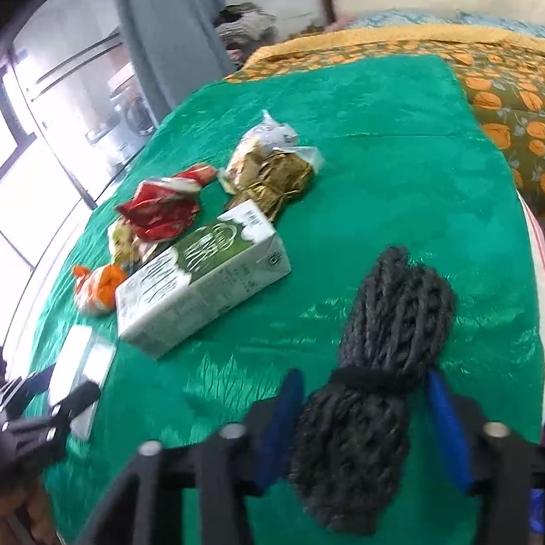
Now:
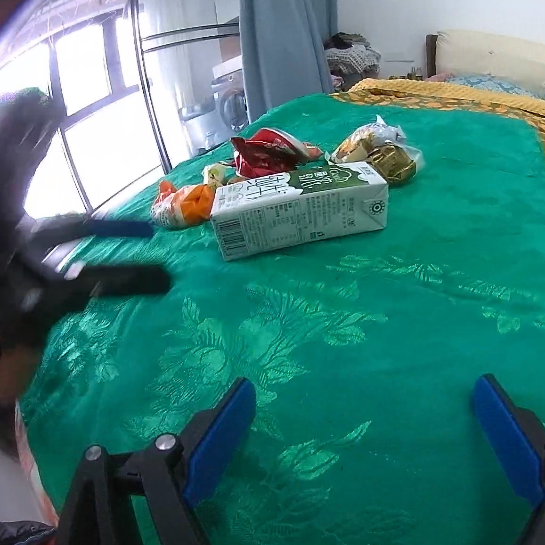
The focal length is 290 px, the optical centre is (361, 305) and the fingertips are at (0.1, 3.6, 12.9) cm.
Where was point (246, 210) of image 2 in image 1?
[146, 321]
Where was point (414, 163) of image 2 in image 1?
[311, 166]
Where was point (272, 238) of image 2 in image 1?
[182, 330]
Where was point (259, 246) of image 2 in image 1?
[176, 339]
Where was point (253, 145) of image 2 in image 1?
[138, 207]
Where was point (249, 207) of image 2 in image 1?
[147, 318]
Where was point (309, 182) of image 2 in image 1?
[195, 258]
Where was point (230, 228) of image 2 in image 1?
[141, 340]
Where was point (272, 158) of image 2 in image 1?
[164, 206]
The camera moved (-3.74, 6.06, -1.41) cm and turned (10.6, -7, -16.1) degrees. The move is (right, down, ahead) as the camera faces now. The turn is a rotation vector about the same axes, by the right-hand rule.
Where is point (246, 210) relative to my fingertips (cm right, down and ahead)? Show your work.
Match in image 1: (146, 321)
Lens distortion: significant, but it mostly cancels in the depth
Corrected for the turn = (146, 321) rotated by (-10.6, 7, 16.1) degrees = (191, 320)
Parallax in y = 320 − 210 = 110 px
Pixels from centre = 320 − 305 = 15 px
Depth = (focal length × move down − pixels from centre × move ahead) ÷ parallax = (290 × 6.06 − 15 × (-1.41)) ÷ 110 = (1757.4 − (-21.15)) ÷ 110 = 1778.55 ÷ 110 = 16.2 cm
Right of the camera ≈ -7.1 cm
Down from the camera ≈ -5.9 cm
Offset = (right, down, depth) − fingertips = (-7.1, -5.9, 16.2) − (0.1, 3.6, 12.9) = (-7.2, -9.5, 3.3) cm
Would closing now pinch that exact spot? no
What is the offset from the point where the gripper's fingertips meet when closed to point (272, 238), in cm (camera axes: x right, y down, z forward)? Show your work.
Match in image 1: (182, 330)
Lens distortion: significant, but it mostly cancels in the depth
Corrected for the turn = (182, 330) rotated by (-10.6, 7, 16.1) degrees = (218, 337)
Parallax in y = 337 − 238 = 99 px
Pixels from centre = 337 − 305 = 32 px
Depth = (focal length × move down − pixels from centre × move ahead) ÷ parallax = (290 × 6.06 − 32 × (-1.41)) ÷ 99 = (1757.4 − (-45.12)) ÷ 99 = 1802.52 ÷ 99 = 18.2 cm
Right of the camera ≈ -6.0 cm
Down from the camera ≈ -4.5 cm
Offset = (right, down, depth) − fingertips = (-6.0, -4.5, 18.2) − (0.1, 3.6, 12.9) = (-6.1, -8.1, 5.3) cm
Would closing now pinch that exact spot? no
